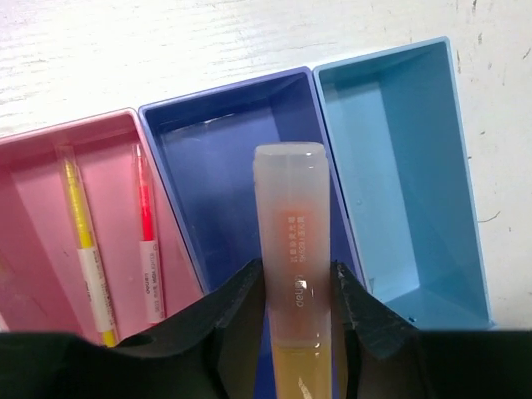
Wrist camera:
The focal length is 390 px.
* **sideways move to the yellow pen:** 11.9 centimeters left.
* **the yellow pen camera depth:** 20.4 centimeters.
